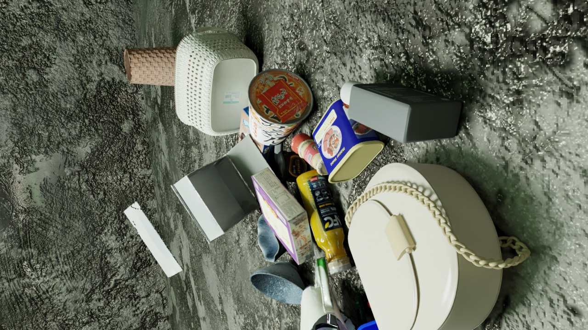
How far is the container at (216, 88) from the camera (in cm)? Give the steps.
Edge pixels: (214, 27), (214, 136)
Real size ≈ 26.2 cm
Size in the image = 136 - 27 = 109 px
Focal length ≈ 420 px
Distance from the camera = focal length * real size / size in the image = 420 * 26.2 / 109 = 101.0 cm
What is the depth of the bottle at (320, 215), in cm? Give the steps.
Edge pixels: (308, 170), (340, 271)
Real size ≈ 19.2 cm
Size in the image = sqrt((340 - 308)^2 + (271 - 170)^2) = 106 px
Distance from the camera = focal length * real size / size in the image = 420 * 19.2 / 106 = 76.1 cm
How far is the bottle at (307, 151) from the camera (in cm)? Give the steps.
Edge pixels: (291, 141), (327, 173)
Real size ≈ 9.0 cm
Size in the image = sqrt((327 - 291)^2 + (173 - 141)^2) = 48 px
Distance from the camera = focal length * real size / size in the image = 420 * 9.0 / 48 = 78.8 cm
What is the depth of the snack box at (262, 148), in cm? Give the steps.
Edge pixels: (241, 113), (271, 162)
Real size ≈ 13.1 cm
Size in the image = sqrt((271 - 241)^2 + (162 - 113)^2) = 57 px
Distance from the camera = focal length * real size / size in the image = 420 * 13.1 / 57 = 96.5 cm
